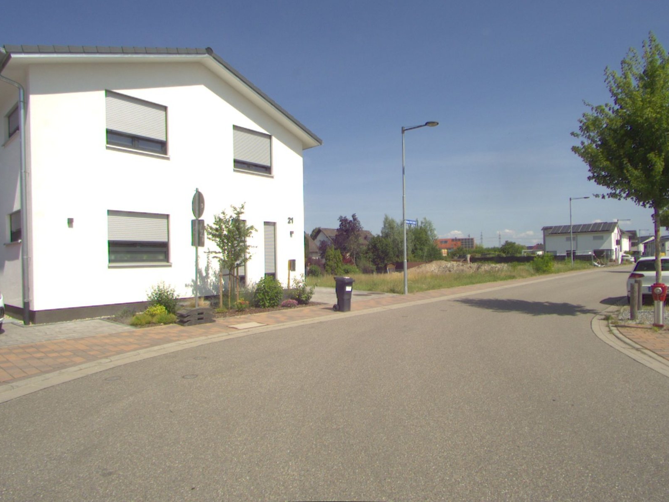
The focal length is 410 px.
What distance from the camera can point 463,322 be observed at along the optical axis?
9886 millimetres

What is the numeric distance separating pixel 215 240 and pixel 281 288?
2392 mm

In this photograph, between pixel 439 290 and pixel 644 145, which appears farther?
pixel 439 290

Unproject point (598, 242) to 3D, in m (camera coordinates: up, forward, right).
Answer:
(1.59, 75.98, 48.72)

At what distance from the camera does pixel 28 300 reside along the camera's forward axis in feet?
31.2

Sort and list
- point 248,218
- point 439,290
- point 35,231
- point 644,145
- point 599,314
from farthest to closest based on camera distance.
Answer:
point 439,290 > point 248,218 > point 599,314 > point 644,145 > point 35,231

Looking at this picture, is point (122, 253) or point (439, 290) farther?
point (439, 290)

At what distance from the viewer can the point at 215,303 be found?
11949 mm

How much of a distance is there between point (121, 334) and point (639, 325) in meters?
11.2

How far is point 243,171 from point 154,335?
7.28 m

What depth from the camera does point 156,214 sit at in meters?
11.8

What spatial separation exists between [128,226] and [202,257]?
2285mm

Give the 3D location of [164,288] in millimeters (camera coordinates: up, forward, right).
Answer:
(-962, 10952, -4550)

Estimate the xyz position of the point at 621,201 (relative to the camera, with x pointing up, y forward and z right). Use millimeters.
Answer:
(1301, 11228, 7802)

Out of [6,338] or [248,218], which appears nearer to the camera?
[6,338]

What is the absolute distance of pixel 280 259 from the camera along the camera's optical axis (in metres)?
15.1

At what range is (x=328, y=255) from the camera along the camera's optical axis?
55160 mm

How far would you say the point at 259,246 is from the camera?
14366 mm

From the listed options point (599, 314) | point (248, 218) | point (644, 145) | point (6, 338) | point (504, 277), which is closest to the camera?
point (6, 338)

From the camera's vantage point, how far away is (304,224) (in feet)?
52.5

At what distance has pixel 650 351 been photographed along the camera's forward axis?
6.89m

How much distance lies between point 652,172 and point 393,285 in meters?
9.36

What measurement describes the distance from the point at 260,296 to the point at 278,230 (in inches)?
143
